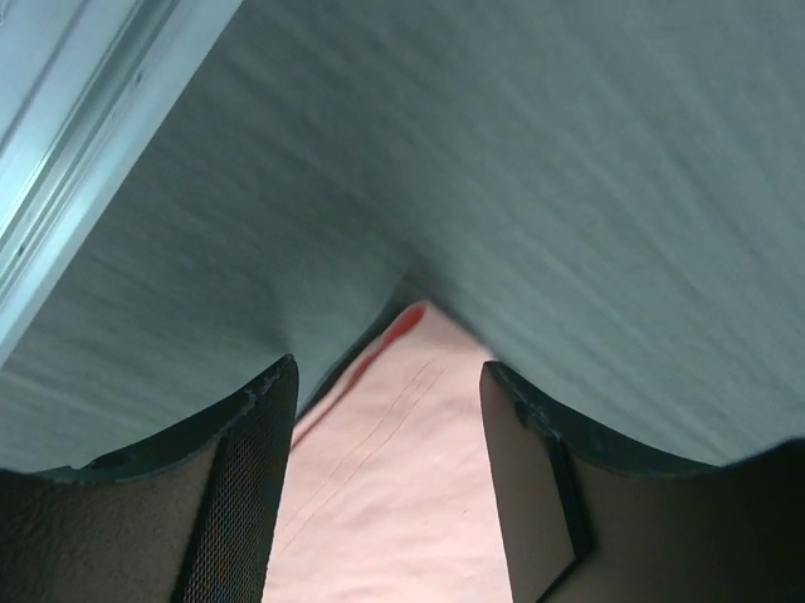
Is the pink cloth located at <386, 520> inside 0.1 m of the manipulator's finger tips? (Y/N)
Y

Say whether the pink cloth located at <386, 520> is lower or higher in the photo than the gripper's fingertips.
lower

